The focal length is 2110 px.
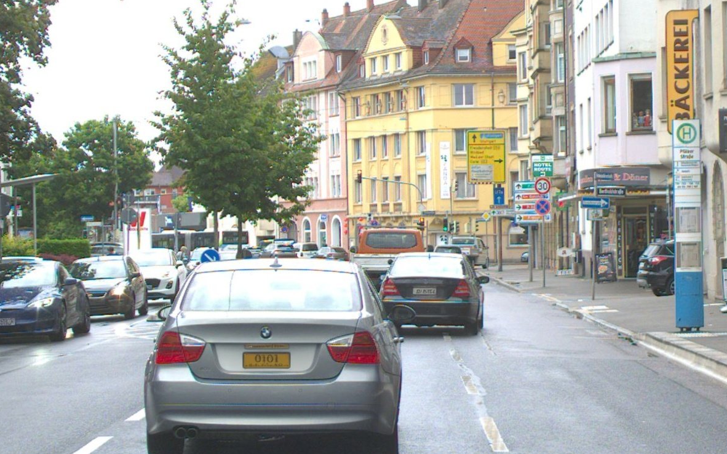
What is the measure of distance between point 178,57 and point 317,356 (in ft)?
109

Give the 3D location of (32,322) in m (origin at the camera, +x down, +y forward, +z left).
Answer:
(1.65, 36.71, 5.74)

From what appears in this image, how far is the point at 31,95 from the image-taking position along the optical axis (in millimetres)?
45747

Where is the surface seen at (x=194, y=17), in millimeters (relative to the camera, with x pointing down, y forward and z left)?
(-4569, 46419, 3717)

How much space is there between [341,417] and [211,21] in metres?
33.4

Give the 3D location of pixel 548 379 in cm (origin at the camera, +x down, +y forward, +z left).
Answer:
(170, 2361, -208)

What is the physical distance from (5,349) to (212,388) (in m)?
24.1

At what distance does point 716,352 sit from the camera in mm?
27641

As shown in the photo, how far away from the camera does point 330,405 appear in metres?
13.3

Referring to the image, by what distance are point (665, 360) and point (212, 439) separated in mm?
15587

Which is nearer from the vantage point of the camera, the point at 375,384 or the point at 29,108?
the point at 375,384

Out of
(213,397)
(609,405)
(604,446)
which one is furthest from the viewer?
(609,405)

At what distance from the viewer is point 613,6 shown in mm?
79203

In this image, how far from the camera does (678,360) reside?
28.3 meters

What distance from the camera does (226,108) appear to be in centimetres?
4520

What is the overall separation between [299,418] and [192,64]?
3333cm

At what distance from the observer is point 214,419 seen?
43.9 ft

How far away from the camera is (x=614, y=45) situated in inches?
3119

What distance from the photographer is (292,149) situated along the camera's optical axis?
152 ft

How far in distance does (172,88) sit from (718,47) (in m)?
13.7

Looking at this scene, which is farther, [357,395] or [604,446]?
[604,446]

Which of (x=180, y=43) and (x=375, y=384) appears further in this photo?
(x=180, y=43)

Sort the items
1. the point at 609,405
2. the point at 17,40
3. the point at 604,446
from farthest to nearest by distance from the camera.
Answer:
the point at 17,40
the point at 609,405
the point at 604,446
